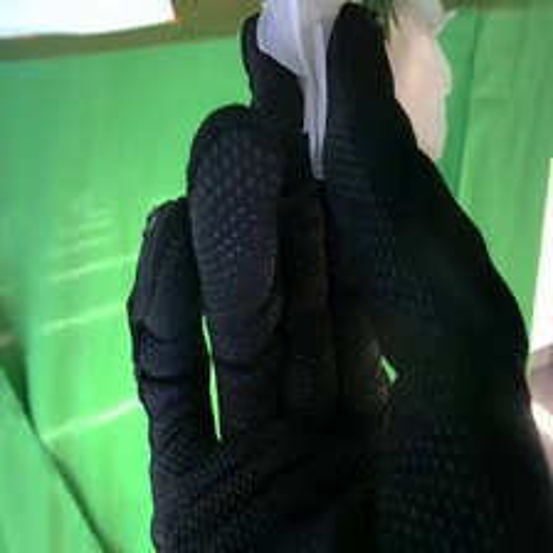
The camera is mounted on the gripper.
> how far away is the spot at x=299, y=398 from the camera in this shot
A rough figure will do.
The depth is 10 centimetres.
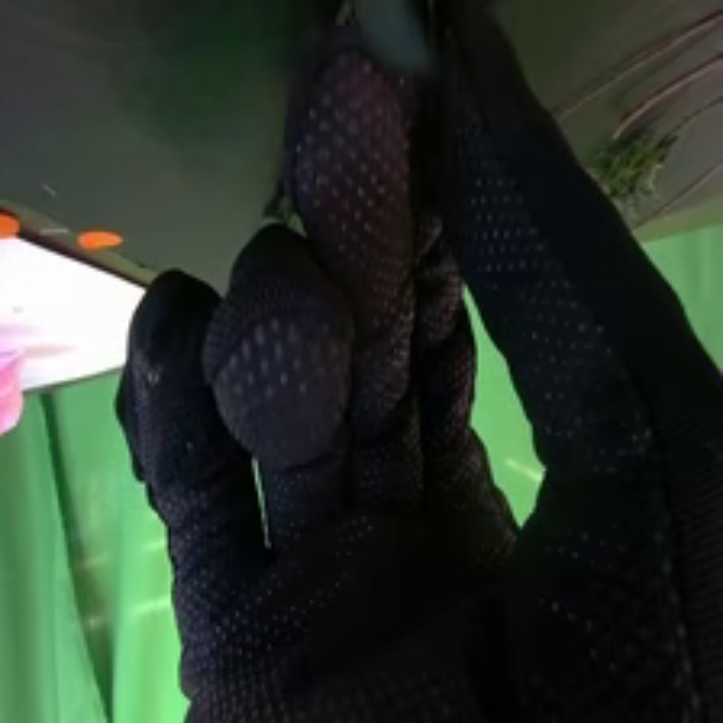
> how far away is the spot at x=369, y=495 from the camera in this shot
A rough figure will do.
The depth is 9 centimetres.
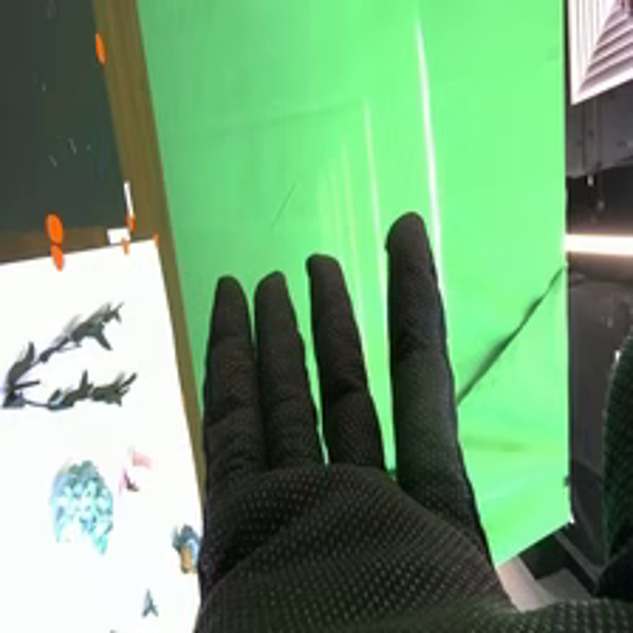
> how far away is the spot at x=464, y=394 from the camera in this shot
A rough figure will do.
The depth is 80 centimetres.
